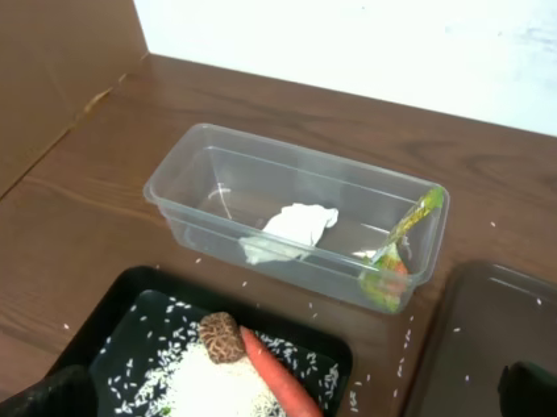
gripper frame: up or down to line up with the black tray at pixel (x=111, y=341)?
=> Down.
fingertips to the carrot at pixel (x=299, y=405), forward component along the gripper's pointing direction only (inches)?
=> About 8.5 in.
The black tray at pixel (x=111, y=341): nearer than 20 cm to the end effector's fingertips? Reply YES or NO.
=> NO.
